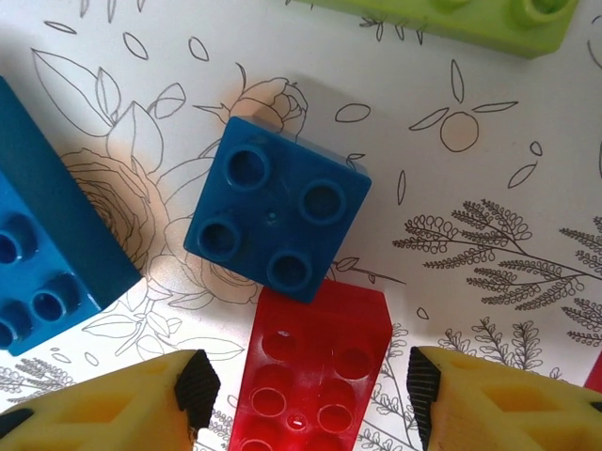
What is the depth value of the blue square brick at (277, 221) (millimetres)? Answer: 77 mm
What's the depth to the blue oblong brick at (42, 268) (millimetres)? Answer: 85 mm
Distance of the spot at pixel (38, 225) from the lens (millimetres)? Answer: 83 mm
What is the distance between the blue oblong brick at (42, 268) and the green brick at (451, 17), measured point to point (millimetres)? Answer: 106 mm
